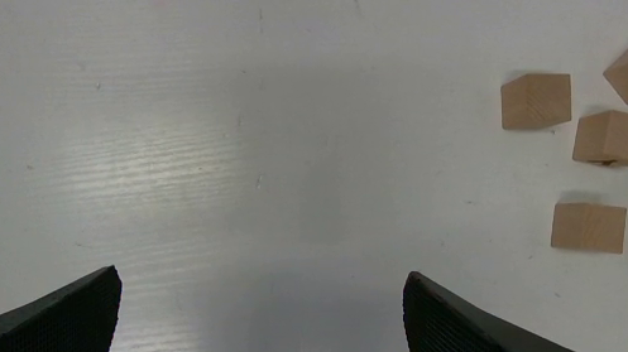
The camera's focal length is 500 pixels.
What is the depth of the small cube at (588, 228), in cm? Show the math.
Physical span: about 2.9 cm
Edge pixels: (587, 249), (591, 204)
Span in the image = sqrt((591 - 587)^2 + (249 - 204)^2) = 45 px
Distance = focal length * physical span / span in the image = 500 * 2.9 / 45 = 32.2 cm
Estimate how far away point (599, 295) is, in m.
0.344
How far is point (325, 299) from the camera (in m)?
0.322
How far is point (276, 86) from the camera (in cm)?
31.7
